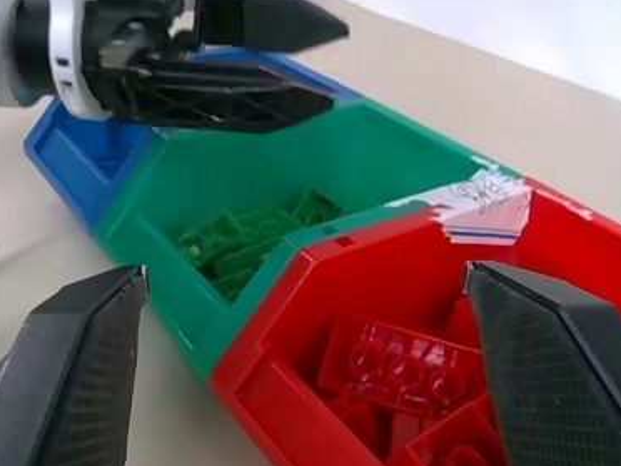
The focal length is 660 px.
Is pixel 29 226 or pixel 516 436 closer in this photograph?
pixel 516 436

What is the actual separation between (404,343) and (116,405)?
189 mm

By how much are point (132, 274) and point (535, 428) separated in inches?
2.24

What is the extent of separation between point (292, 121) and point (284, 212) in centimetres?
11.8

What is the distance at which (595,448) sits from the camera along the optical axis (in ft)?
0.223

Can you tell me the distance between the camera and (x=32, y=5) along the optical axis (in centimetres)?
27.8

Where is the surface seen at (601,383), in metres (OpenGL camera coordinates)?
(0.029, -0.015, -0.068)

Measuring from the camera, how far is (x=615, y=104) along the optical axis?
0.687 meters

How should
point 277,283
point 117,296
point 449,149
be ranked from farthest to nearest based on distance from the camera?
1. point 449,149
2. point 277,283
3. point 117,296

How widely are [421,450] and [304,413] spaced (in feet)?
0.139

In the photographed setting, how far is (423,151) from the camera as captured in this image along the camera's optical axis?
37.9cm

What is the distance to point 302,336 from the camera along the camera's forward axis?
10.14 inches

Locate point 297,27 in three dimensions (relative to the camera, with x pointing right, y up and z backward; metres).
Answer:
(-0.006, 0.098, -0.315)

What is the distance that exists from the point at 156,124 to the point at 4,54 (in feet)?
0.237

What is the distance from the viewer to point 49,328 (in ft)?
0.242

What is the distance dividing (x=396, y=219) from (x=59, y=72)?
0.151 metres

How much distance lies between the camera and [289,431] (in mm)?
230

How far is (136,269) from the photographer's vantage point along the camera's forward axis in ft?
0.313

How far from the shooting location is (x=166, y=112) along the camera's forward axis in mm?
270

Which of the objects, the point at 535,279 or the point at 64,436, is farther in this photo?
the point at 535,279

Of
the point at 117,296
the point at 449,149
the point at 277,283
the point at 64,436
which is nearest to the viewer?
the point at 64,436

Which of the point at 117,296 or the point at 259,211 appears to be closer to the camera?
the point at 117,296

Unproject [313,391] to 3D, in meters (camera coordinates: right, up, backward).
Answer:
(0.001, -0.056, -0.235)
